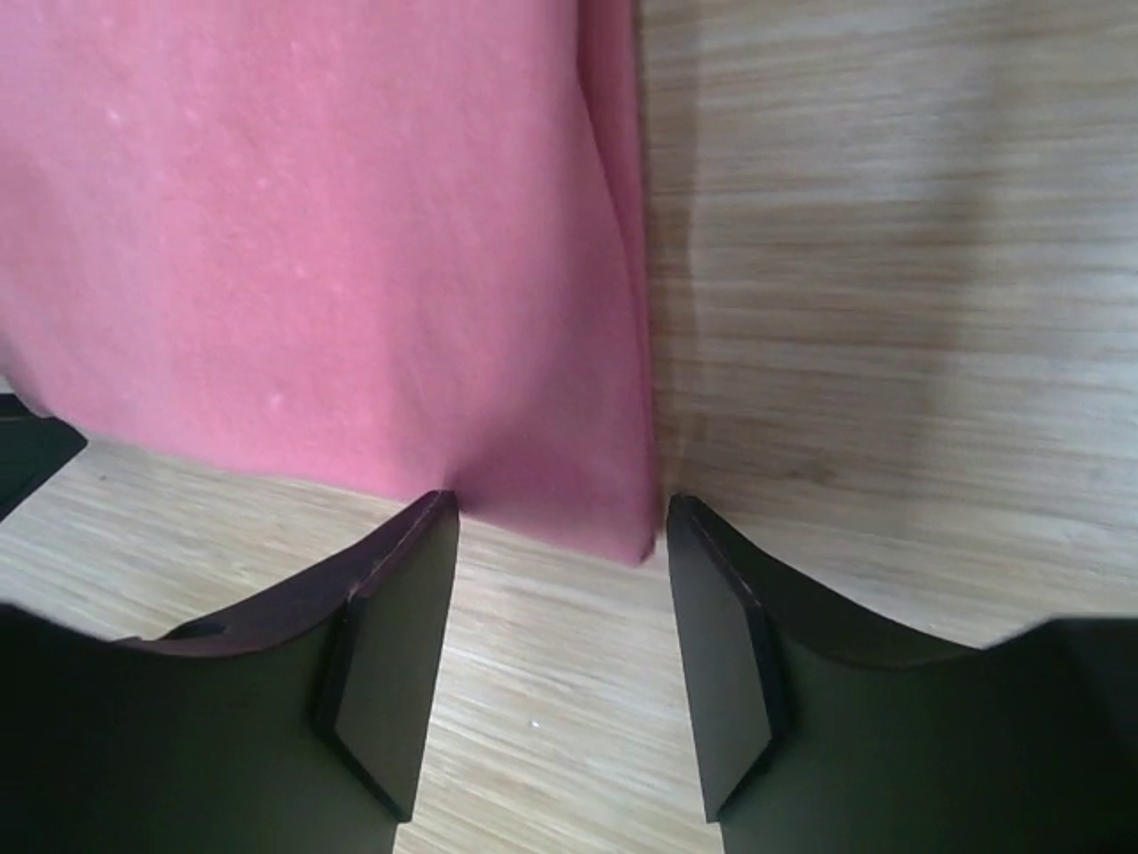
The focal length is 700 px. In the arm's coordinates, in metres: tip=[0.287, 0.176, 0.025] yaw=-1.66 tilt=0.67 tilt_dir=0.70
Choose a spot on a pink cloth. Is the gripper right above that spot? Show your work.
Pink cloth: pixel (322, 241)
Going straight down, the gripper lands at: (560, 508)
Error right in the image ≈ -0.054 m
Error up in the image ≈ 0.053 m
Image right, in the arm's axes = (cos(yaw), sin(yaw)) = (cos(-1.66), sin(-1.66)) = (-0.089, -0.996)
Image up, in the arm's axes = (-sin(yaw), cos(yaw)) = (0.996, -0.089)
Move = error right · image right + error up · image up = -0.054 · (-0.089, -0.996) + 0.053 · (0.996, -0.089) = (0.058, 0.049) m
New position = tip + move = (0.287, 0.176) + (0.058, 0.049) = (0.345, 0.225) m
Length of the move = √(0.058² + 0.049²) = 0.076 m
Lined up (within 0.02 m)? 0.076 ≥ 0.02, so no
